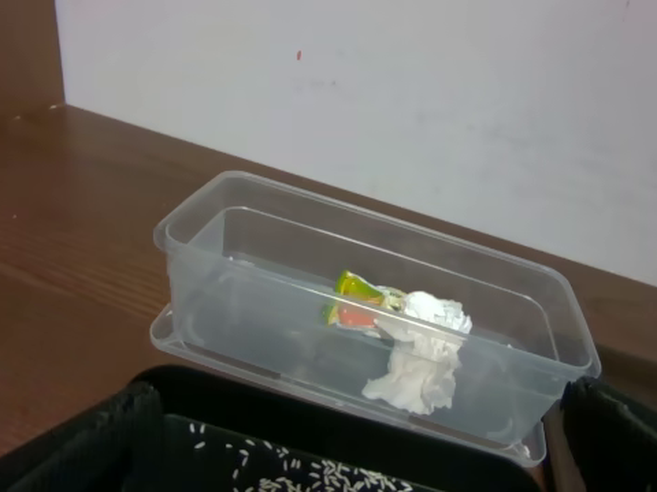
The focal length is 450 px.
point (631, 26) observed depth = 47 cm
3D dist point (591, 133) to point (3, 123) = 76 cm
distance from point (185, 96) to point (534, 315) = 54 cm
